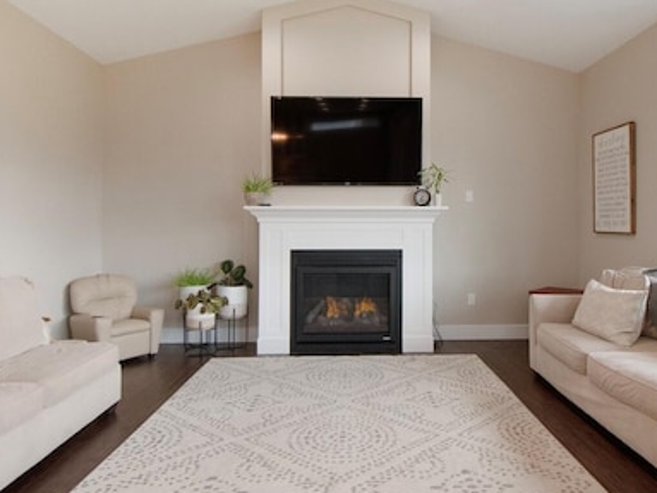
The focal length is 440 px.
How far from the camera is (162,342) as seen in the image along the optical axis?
4525 millimetres

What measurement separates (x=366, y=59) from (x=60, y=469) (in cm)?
363

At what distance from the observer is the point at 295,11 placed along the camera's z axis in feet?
13.0

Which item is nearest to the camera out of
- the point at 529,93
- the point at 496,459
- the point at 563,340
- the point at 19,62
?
the point at 496,459

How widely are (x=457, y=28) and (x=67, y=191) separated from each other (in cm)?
387

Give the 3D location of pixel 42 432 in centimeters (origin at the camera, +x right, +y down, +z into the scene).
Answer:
(-131, 85, 226)

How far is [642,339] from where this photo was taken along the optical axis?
256 centimetres

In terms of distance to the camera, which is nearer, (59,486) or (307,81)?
(59,486)

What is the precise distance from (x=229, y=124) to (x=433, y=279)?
2.55m

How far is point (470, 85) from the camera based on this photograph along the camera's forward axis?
13.9ft

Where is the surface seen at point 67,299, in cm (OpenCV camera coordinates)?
(-221, 44, 409)

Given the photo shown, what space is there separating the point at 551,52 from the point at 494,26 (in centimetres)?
66

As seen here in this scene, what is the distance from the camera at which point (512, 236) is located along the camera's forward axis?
4.30 meters

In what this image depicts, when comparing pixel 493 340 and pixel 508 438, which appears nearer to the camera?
pixel 508 438

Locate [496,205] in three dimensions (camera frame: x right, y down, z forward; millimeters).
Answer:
(1749, -431, 4294)

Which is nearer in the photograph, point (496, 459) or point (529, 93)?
point (496, 459)

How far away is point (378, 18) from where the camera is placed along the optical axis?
3.94m

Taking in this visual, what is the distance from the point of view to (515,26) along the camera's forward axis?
144 inches

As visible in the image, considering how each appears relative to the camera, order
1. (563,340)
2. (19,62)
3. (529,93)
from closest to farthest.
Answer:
1. (563,340)
2. (19,62)
3. (529,93)

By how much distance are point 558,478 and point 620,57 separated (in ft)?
11.5

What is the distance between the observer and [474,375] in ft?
10.7

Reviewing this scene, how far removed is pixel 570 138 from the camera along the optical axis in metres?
4.20

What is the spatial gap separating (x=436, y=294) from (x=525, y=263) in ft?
3.21
